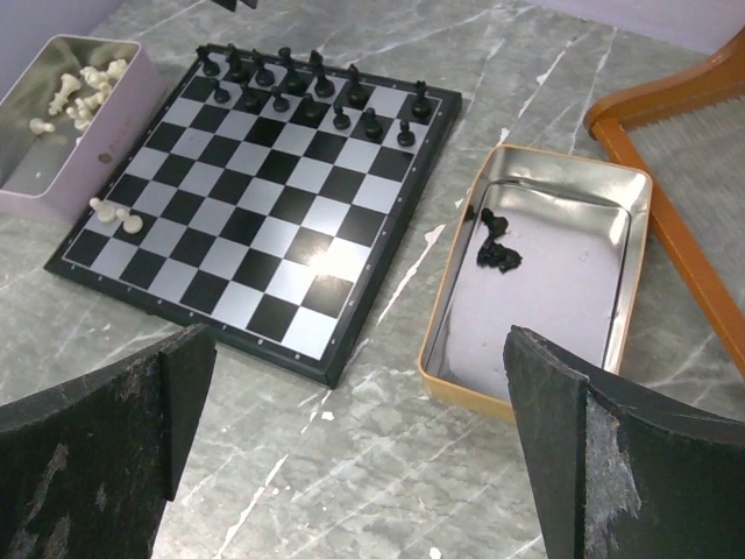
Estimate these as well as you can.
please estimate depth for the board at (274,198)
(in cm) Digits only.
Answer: 43.0
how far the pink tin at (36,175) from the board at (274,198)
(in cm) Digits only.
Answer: 26.7
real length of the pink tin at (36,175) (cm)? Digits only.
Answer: 20.6
